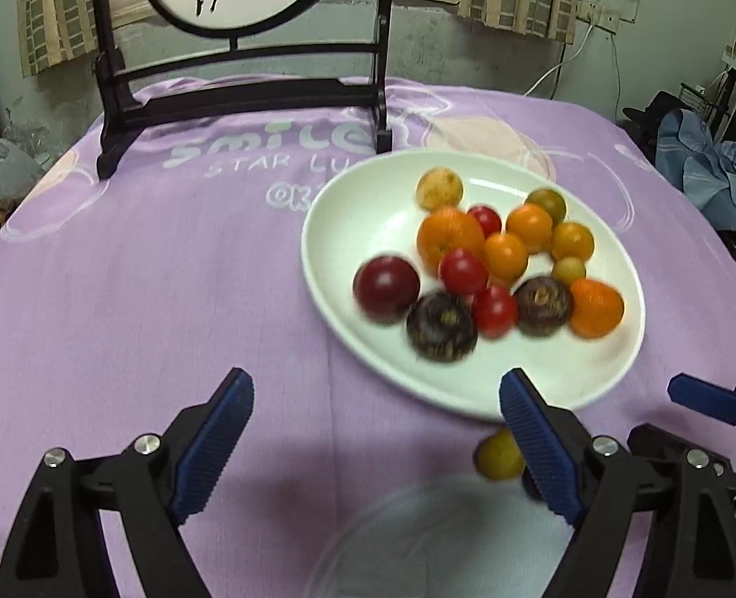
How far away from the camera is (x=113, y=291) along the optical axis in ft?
0.74

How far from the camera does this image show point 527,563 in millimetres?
136

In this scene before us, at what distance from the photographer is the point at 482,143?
371mm

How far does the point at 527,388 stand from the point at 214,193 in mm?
299

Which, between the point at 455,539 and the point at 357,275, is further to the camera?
the point at 357,275

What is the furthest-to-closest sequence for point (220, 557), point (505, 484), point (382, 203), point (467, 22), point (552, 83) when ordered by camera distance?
point (552, 83) → point (467, 22) → point (382, 203) → point (505, 484) → point (220, 557)

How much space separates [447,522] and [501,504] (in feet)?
0.10

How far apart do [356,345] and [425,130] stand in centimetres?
32.4

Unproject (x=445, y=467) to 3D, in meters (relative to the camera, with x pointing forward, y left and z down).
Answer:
(0.172, -0.040, 0.088)

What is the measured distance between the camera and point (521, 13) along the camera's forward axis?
23.44 inches

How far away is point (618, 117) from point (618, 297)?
1255 mm

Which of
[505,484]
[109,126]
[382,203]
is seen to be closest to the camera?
[505,484]

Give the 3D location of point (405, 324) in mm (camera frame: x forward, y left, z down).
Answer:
(219, -23, 15)

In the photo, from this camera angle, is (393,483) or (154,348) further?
(154,348)

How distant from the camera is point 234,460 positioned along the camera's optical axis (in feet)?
0.55

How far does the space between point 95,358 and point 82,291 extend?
0.225ft

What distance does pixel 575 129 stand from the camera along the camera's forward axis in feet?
1.39

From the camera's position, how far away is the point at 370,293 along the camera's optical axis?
7.82 inches

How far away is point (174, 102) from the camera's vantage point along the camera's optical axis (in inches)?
13.82

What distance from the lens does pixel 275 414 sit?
7.28 inches

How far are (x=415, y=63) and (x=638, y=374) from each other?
1.00 m

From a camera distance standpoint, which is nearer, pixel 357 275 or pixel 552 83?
pixel 357 275

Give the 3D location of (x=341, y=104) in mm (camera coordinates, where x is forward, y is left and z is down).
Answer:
(383, 33, -229)
